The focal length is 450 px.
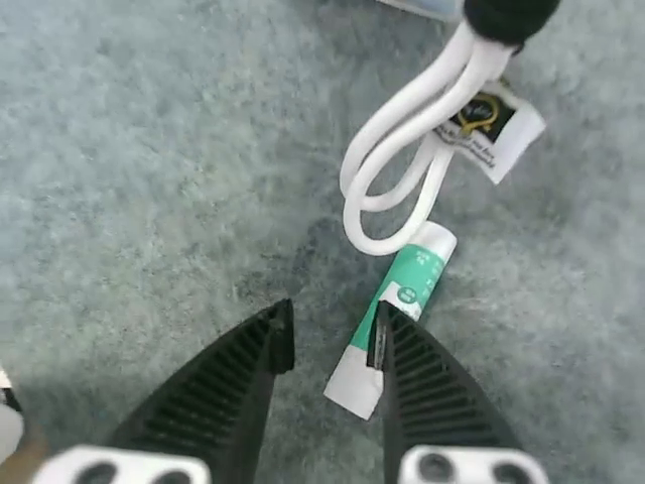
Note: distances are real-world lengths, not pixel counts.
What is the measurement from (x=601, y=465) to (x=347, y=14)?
0.233 m

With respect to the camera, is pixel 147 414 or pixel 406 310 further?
pixel 406 310

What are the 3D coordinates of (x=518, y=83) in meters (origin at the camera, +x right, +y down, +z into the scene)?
(0.092, -0.078, 0.224)

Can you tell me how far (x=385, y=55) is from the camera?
0.754ft

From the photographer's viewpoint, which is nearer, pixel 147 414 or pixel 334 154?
pixel 147 414

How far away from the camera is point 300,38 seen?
23.4 centimetres

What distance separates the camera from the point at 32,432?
182 mm

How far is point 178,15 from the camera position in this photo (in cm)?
23.9

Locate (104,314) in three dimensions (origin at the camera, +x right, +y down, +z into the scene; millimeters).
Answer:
(-96, 30, 194)

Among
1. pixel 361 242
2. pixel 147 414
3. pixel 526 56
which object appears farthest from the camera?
pixel 526 56

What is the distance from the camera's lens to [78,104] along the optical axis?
0.735ft

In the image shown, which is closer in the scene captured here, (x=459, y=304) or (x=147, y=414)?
(x=147, y=414)

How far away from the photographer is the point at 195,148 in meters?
0.216

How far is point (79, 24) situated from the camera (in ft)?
0.782

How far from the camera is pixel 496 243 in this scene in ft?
0.649

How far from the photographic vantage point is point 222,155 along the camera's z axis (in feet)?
0.704

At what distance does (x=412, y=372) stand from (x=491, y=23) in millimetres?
77

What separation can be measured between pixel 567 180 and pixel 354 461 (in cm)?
15.2

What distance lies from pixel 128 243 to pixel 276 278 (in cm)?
6.9

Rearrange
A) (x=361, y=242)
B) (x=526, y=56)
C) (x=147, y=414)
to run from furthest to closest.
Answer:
(x=526, y=56) > (x=361, y=242) > (x=147, y=414)

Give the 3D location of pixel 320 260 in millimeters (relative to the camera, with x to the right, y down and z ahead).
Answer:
(-4, 8, 199)

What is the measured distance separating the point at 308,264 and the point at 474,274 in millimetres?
71

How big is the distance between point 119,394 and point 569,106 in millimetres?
240
